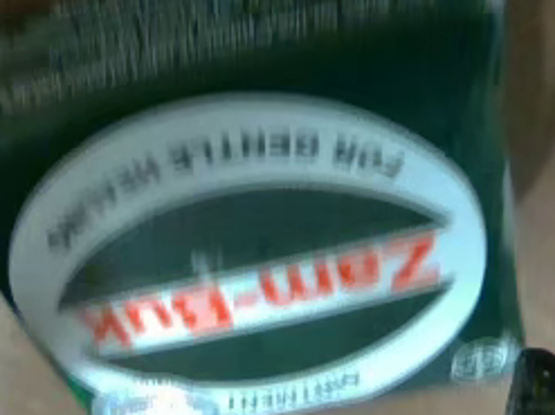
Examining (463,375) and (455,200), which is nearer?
(455,200)

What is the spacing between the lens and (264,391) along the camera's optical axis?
0.328 ft

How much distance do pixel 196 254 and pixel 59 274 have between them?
0.052 ft

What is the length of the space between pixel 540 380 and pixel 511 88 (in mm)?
40

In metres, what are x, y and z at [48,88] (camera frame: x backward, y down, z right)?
(-0.073, -0.012, -0.024)

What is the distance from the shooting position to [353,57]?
69 millimetres

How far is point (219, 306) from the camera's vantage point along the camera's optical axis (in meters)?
0.088

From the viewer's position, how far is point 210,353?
0.093m

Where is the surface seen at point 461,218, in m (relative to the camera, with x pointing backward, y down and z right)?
(-0.082, 0.001, 0.020)

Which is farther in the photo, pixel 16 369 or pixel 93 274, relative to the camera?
pixel 16 369

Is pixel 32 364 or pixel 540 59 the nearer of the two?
pixel 540 59

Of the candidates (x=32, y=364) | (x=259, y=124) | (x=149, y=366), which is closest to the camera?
(x=259, y=124)

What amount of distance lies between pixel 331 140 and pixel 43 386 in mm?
94

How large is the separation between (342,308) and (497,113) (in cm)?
3.0

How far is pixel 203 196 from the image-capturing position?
0.077m

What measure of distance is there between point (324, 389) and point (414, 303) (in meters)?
0.019

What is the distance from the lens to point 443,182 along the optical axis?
0.257 feet

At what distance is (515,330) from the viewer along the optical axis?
0.330 feet

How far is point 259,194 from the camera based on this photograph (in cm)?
7.7

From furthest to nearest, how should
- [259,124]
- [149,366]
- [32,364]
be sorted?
[32,364]
[149,366]
[259,124]

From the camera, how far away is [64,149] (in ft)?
0.237

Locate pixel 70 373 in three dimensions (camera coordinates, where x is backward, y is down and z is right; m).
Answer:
(-0.094, 0.021, -0.026)
